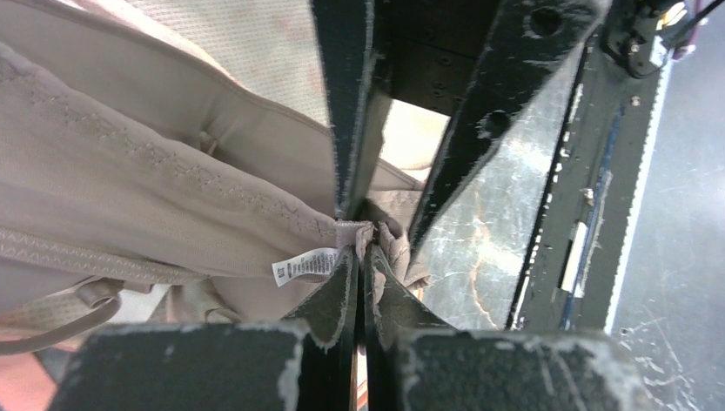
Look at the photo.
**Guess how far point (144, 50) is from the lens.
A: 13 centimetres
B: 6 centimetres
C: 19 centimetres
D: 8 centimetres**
C: 19 centimetres

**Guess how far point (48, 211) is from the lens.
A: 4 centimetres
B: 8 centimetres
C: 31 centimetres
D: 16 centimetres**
D: 16 centimetres

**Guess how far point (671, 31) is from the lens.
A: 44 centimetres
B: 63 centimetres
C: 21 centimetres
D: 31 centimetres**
A: 44 centimetres

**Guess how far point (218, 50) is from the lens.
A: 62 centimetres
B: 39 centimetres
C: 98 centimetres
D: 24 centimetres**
D: 24 centimetres

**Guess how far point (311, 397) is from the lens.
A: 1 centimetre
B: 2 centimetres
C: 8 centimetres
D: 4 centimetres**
D: 4 centimetres

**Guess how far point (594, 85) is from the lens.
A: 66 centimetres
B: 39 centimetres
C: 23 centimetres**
B: 39 centimetres

